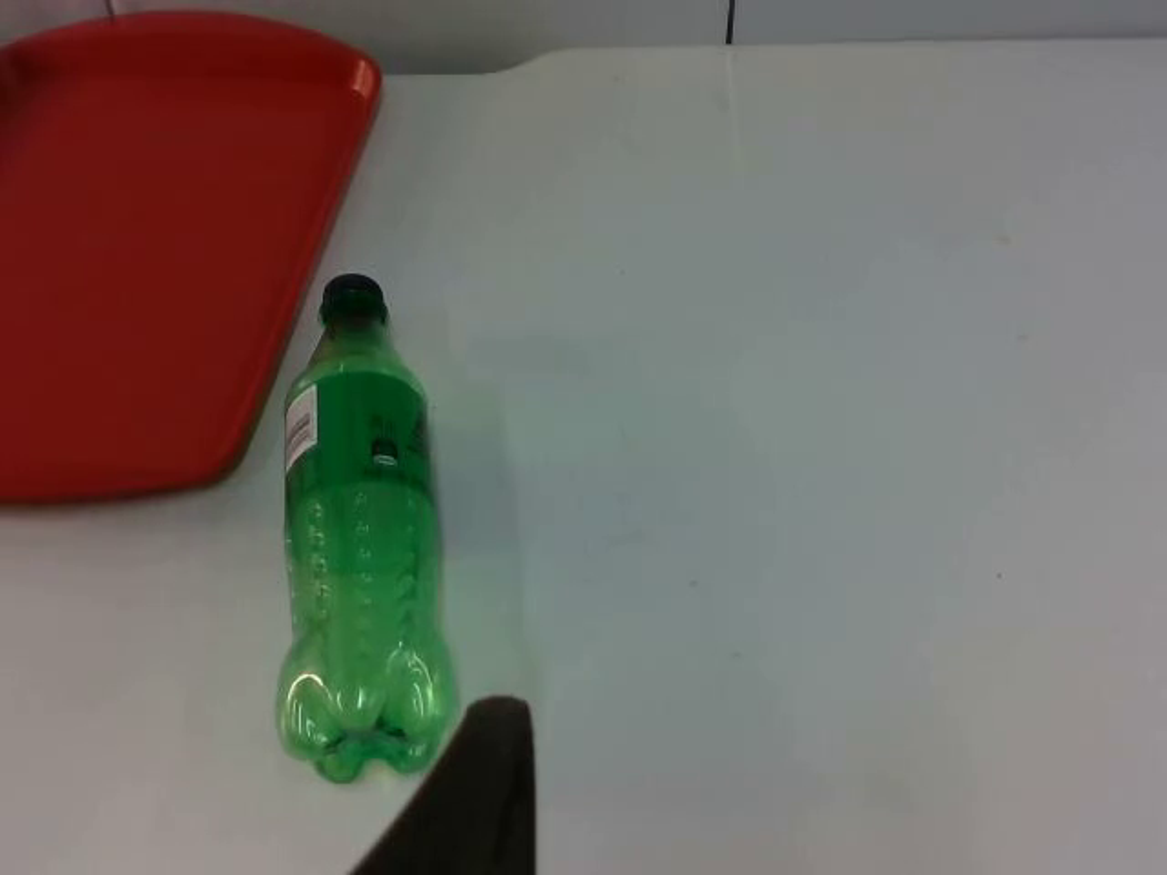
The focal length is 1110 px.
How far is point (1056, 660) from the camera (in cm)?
42.8
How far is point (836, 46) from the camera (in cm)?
71.7
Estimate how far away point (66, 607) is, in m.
0.455
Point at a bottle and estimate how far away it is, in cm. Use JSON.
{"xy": [360, 549], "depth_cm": 40.5}
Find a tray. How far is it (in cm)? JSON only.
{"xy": [148, 239], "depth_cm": 60.1}
